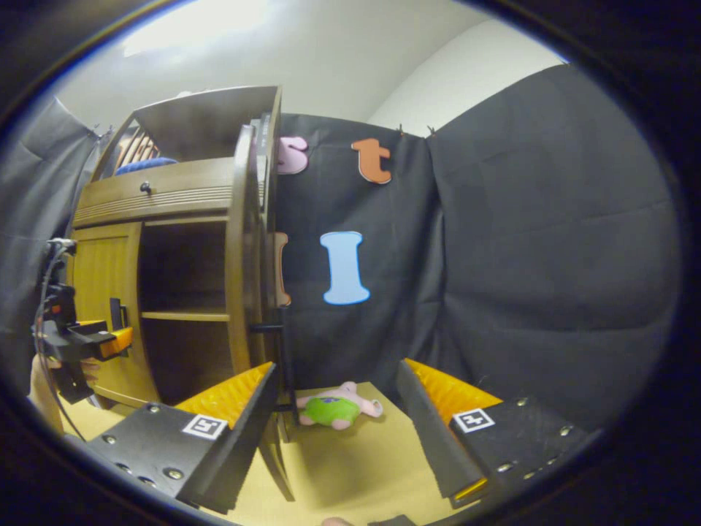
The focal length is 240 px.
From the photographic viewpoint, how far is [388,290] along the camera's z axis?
0.918m

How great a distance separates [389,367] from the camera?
893 millimetres

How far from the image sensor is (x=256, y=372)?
0.120m

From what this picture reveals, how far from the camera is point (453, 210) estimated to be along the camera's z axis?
98.2cm

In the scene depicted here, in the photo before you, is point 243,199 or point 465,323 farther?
point 465,323

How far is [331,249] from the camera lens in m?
0.872

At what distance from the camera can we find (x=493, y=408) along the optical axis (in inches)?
2.65

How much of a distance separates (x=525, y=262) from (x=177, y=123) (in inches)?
54.67

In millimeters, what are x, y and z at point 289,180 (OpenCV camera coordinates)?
(-243, -386, 880)

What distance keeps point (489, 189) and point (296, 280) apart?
866 mm

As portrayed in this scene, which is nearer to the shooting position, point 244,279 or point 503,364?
point 244,279

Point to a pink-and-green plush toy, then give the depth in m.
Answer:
[338, 408], 0.476 m

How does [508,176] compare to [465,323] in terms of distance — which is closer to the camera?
[508,176]

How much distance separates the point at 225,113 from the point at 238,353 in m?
0.915

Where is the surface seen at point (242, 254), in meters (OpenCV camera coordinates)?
(-0.078, -0.007, 0.156)

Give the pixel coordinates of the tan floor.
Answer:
[361, 467]

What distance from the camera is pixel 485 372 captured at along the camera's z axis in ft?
2.300

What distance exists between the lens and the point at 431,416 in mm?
78

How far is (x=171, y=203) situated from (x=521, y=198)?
103.5cm
